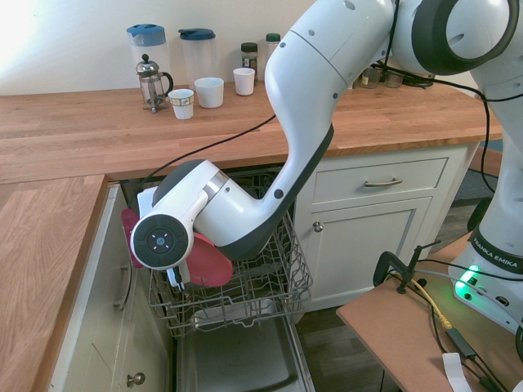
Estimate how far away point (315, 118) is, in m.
0.410
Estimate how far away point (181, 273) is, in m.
0.590
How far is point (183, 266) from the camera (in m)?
0.593
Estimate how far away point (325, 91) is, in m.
0.392
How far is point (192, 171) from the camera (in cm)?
47.3
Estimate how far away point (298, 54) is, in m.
0.379
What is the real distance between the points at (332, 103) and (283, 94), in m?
0.064
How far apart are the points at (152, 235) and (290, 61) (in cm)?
27.9
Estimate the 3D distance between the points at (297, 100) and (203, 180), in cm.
17.7
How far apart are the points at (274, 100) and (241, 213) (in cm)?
17.1
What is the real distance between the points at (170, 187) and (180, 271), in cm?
19.4
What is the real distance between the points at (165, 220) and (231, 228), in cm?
10.0
